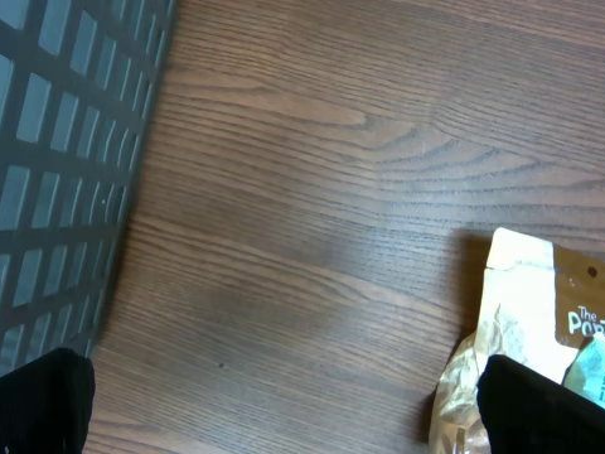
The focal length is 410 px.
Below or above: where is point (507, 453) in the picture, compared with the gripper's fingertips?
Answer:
below
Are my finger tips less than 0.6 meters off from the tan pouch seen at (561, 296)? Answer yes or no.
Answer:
yes
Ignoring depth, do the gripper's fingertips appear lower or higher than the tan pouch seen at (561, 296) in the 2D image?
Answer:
lower
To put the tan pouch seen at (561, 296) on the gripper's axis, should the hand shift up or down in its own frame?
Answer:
down
